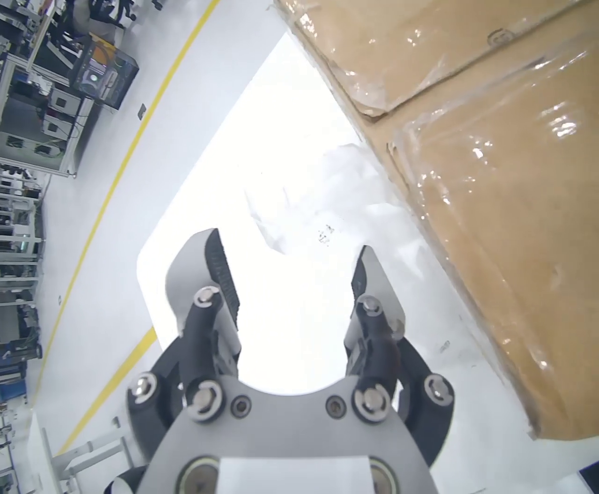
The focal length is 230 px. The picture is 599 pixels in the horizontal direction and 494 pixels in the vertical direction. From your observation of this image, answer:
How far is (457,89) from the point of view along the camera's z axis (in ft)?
0.238

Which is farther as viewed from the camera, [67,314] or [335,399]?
[67,314]

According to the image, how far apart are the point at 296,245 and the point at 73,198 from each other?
3644mm

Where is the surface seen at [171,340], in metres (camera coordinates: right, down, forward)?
(-0.234, 0.177, 0.426)

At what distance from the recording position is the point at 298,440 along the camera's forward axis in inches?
2.03

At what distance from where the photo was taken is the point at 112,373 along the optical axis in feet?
6.045

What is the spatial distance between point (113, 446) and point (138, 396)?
8.626 ft

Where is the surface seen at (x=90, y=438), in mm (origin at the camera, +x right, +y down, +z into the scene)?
(-2092, 1968, 2073)

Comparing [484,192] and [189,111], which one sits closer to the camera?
[484,192]

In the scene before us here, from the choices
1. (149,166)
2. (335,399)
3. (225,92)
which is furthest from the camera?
(149,166)

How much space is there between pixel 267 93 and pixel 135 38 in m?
3.050

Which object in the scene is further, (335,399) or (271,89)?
(271,89)

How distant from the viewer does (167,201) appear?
154.2 centimetres

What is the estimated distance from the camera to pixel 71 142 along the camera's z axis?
2.402 m

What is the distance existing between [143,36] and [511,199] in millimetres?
3223

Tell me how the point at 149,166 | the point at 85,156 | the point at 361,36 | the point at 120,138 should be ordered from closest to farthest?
1. the point at 361,36
2. the point at 149,166
3. the point at 120,138
4. the point at 85,156

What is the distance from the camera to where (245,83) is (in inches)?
48.50

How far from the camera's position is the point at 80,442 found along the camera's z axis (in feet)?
7.295

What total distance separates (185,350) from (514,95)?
13.3 cm

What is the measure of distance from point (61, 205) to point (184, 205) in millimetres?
3869

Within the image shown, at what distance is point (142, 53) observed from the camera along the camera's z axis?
1.956 m

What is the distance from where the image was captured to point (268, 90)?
1.090 ft

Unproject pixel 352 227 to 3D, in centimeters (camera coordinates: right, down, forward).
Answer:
(7.0, -2.6, 25.8)
